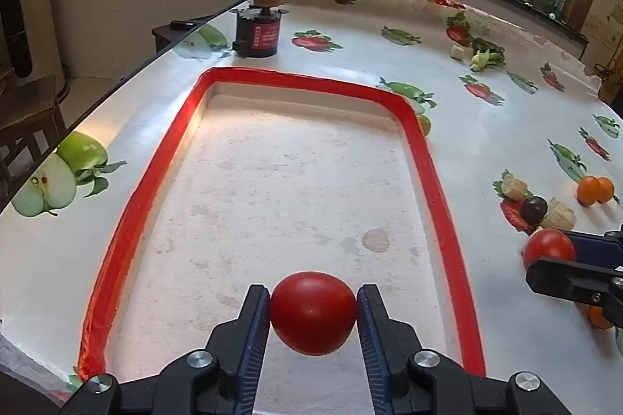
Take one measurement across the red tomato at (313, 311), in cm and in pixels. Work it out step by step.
Actual size ≈ 3.1 cm
Endpoints: (313, 271), (313, 355)
Apparent size = 355 - 271 = 84 px
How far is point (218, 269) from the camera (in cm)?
19.9
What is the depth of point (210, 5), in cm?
132.7
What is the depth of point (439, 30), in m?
0.616
